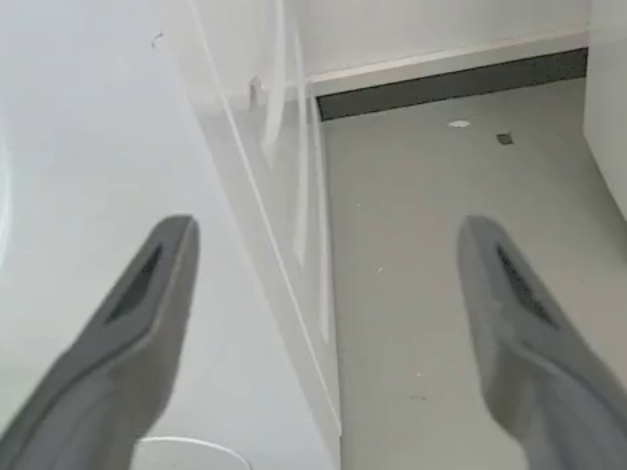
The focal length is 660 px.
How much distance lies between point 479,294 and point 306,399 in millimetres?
336

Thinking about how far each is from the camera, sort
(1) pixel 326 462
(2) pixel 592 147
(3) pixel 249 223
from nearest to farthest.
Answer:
(3) pixel 249 223 → (1) pixel 326 462 → (2) pixel 592 147

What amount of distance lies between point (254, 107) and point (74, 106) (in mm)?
150

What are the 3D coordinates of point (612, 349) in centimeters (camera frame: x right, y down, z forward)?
(25.9, 9.8, 57.3)

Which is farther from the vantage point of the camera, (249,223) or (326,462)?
(326,462)

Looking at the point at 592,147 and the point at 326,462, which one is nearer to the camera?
the point at 326,462

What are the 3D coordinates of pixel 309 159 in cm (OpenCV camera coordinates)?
(-0.4, -7.7, 65.4)

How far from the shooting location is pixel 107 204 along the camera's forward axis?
0.291 meters

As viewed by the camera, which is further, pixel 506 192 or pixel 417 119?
pixel 417 119

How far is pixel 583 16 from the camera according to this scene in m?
0.777

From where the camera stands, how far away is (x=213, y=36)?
306mm

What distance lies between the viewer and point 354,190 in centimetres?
78.6

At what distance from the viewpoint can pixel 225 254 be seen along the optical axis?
315 millimetres

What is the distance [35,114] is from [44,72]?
0.021 metres

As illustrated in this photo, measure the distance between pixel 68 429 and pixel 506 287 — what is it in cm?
6.0

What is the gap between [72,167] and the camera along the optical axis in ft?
0.900

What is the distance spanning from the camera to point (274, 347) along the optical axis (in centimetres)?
37.2

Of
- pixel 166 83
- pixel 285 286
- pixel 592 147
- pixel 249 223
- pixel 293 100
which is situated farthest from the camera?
pixel 592 147

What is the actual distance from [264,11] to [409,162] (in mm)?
358

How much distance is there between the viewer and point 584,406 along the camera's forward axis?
0.252 ft

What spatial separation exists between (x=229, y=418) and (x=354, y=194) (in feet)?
1.328

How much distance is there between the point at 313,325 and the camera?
1.539 ft

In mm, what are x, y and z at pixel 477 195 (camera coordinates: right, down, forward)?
(185, -46, 737)
